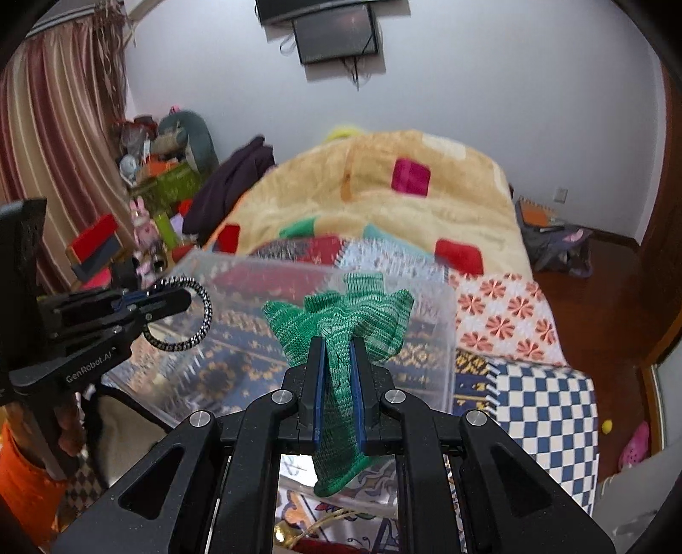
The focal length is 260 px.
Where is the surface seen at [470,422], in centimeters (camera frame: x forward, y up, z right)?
(6.2, -4.1, 4.0)

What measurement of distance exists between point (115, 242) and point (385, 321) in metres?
1.303

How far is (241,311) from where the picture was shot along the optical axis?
0.945 feet

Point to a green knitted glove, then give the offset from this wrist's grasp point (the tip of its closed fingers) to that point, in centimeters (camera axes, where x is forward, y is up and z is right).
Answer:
[341,324], offset (-0.5, 1.7, 0.3)

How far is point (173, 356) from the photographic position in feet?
0.801

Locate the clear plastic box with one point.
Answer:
(443, 324)

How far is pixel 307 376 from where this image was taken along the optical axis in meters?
0.088

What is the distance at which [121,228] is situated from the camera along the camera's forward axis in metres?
1.346

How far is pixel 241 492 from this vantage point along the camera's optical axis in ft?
0.133

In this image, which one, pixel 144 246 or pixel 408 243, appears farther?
pixel 144 246

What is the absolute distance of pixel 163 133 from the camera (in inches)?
52.31

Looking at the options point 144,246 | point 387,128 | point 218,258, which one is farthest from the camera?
point 387,128

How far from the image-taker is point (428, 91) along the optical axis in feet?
3.207

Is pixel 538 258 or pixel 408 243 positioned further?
pixel 538 258

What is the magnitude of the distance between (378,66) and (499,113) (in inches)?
25.35

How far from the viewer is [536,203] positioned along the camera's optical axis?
105.2 cm

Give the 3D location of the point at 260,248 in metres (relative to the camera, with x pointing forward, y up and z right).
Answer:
(0.445, 0.060, -0.126)

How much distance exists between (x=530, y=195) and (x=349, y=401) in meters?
1.626

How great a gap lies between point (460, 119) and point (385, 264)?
1.178 metres
